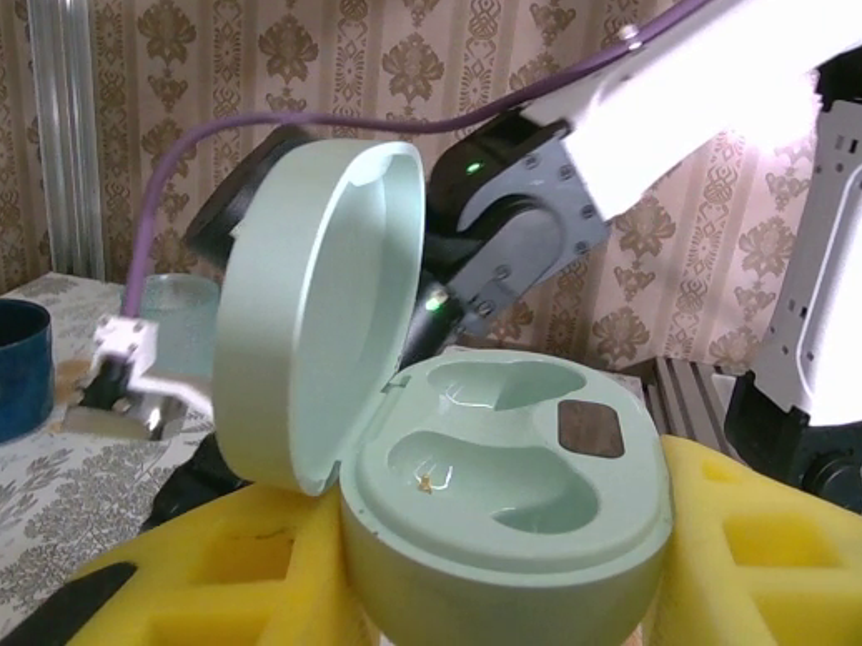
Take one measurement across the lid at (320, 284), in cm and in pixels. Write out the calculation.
Real size: about 3.8 cm
Endpoints: (274, 483), (354, 140)
Size in the image = sqrt((354 - 274)^2 + (483 - 140)^2) = 352 px
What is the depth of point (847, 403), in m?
0.404
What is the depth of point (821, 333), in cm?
38.7
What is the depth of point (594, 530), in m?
0.064
